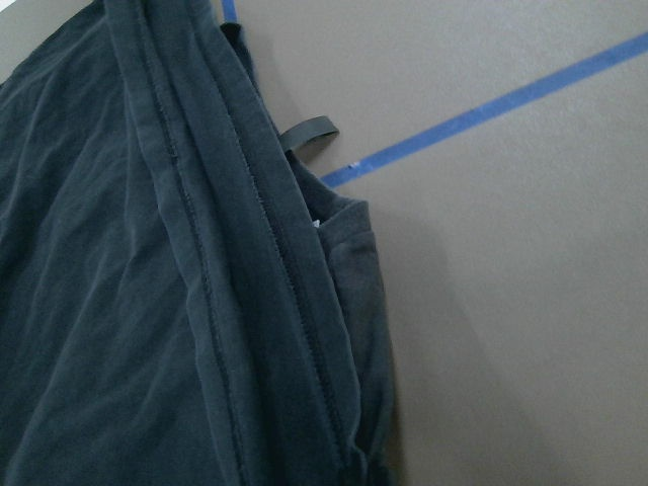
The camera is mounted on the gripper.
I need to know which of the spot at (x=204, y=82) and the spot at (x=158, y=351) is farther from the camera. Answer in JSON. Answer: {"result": "spot at (x=204, y=82)"}
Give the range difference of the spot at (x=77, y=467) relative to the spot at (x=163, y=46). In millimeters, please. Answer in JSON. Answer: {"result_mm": -79}
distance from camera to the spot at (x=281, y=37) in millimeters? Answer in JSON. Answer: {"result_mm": 313}
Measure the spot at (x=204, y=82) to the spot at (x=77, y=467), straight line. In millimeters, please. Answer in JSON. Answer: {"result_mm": 228}
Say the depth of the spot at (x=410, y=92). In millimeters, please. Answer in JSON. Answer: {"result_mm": 255}
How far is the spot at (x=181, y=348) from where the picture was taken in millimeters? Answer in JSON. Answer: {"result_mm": 240}
